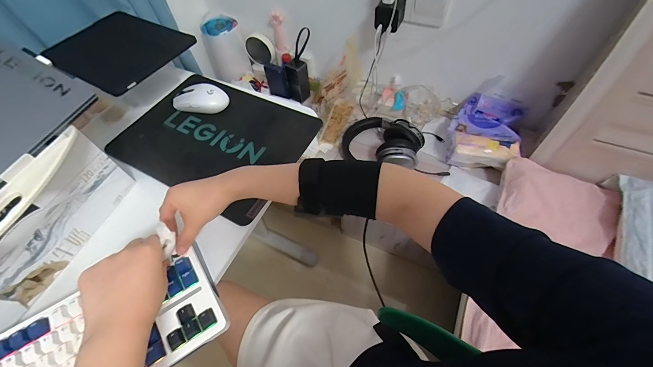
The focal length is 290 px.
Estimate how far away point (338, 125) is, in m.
0.774
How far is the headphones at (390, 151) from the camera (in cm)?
80.0
